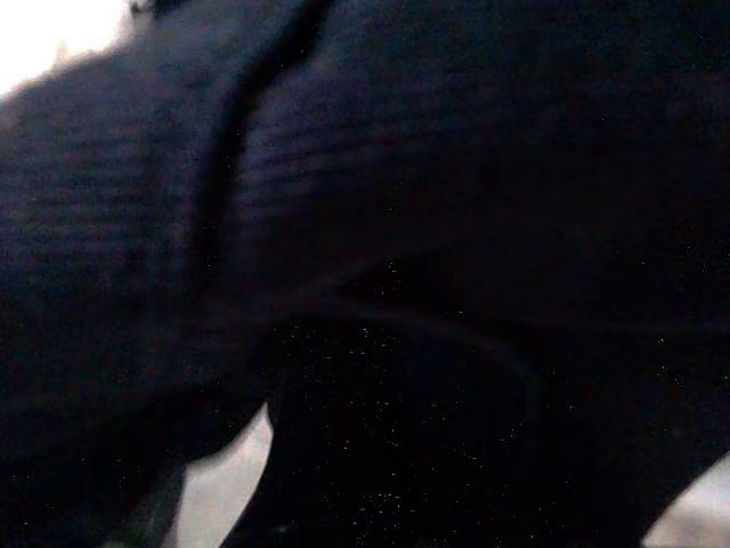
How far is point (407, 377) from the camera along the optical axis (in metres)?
0.071
